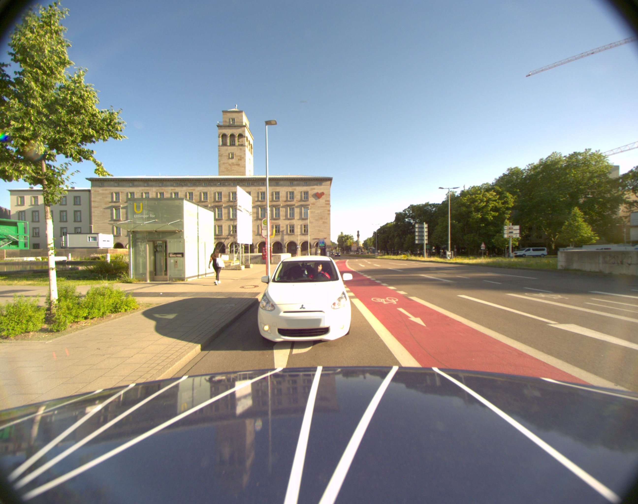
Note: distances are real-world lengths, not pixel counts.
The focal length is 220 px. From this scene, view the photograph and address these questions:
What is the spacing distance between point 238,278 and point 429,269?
46.6 ft

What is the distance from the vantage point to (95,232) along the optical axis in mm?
55087

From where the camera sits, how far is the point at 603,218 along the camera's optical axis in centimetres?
4770

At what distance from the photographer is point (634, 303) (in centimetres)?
613

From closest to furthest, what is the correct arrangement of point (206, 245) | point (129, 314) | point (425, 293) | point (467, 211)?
point (129, 314) → point (425, 293) → point (206, 245) → point (467, 211)

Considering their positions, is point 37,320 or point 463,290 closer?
point 37,320

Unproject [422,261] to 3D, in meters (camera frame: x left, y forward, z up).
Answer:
(-12.74, 27.94, -0.89)

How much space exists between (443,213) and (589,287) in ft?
222

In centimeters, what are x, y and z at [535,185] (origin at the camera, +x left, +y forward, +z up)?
(-5439, 5664, 1743)

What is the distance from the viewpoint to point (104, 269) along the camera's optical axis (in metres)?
13.6

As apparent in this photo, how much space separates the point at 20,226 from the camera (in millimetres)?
47355

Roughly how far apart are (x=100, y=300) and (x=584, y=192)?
3803 inches

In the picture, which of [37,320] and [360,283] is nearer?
[37,320]

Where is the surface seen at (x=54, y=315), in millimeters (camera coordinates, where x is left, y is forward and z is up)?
(5398, 4546, -1228)

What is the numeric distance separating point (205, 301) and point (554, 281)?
1448 cm

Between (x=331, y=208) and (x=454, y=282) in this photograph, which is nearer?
(x=454, y=282)

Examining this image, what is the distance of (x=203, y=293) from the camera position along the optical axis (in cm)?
870

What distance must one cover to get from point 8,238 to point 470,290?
7859cm

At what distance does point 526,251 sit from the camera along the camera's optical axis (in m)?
44.3

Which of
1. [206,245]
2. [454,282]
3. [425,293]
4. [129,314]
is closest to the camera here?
[129,314]

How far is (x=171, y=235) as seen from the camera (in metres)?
11.3

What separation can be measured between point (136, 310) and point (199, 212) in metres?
7.93

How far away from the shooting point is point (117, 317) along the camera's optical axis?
5.44 meters
